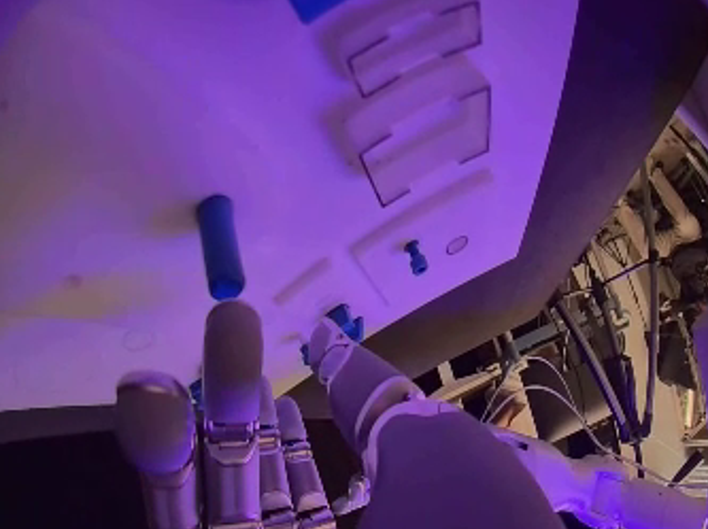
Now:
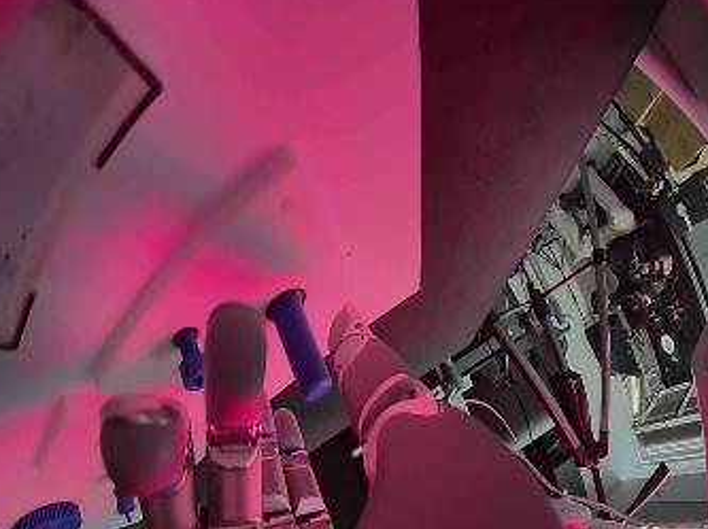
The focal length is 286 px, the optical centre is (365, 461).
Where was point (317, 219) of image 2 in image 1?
[485, 205]
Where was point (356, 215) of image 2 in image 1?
[501, 206]
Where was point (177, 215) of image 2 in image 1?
[441, 185]
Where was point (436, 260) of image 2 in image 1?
[530, 239]
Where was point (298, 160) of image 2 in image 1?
[490, 177]
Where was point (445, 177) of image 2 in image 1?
[546, 192]
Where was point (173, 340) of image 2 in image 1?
[400, 247]
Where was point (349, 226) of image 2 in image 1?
[496, 211]
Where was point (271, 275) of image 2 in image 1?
[455, 227]
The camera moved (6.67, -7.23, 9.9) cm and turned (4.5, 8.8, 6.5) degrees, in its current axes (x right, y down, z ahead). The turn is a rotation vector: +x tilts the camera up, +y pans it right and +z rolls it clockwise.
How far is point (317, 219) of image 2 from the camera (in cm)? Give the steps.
In image 1: (485, 205)
Lens distortion: too large to triangulate
Estimated depth ≈ 10.2 cm
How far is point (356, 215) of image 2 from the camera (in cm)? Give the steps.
In image 1: (501, 206)
Lens distortion: too large to triangulate
Estimated depth ≈ 11.2 cm
